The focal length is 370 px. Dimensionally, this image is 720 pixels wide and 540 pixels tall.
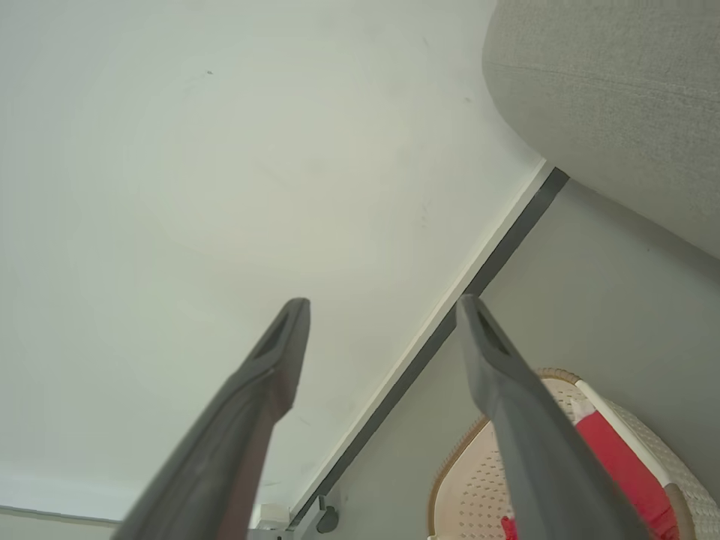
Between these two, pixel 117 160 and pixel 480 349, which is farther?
pixel 117 160

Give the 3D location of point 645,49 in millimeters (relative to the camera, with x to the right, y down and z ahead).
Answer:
(164, -128, 192)

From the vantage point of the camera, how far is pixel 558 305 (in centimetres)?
54.2

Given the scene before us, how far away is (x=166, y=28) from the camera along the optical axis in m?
0.461

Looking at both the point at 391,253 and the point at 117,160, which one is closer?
the point at 117,160

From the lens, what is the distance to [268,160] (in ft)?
1.806

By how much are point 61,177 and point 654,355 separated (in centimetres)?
80.2

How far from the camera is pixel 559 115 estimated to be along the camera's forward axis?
28.9 centimetres

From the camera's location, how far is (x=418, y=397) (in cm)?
78.4

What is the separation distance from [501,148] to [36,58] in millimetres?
635

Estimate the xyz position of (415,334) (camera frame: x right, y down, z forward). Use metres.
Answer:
(0.114, 0.134, 0.753)

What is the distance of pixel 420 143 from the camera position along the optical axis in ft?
1.833

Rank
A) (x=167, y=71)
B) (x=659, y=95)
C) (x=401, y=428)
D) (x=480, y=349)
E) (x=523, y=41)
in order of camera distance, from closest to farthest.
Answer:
(x=480, y=349) < (x=659, y=95) < (x=523, y=41) < (x=167, y=71) < (x=401, y=428)

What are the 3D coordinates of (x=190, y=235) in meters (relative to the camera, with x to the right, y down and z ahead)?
(-0.262, -0.053, 0.597)

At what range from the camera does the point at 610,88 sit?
222mm

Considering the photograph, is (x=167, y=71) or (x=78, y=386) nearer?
(x=167, y=71)

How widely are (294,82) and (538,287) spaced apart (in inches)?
19.11

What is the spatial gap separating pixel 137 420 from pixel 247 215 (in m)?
0.516

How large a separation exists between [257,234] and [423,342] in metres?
0.391

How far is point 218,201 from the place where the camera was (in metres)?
0.575

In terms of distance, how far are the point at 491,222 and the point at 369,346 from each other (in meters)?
0.342

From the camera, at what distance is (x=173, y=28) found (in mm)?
462

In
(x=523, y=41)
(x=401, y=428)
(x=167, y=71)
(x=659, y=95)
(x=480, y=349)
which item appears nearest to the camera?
(x=480, y=349)
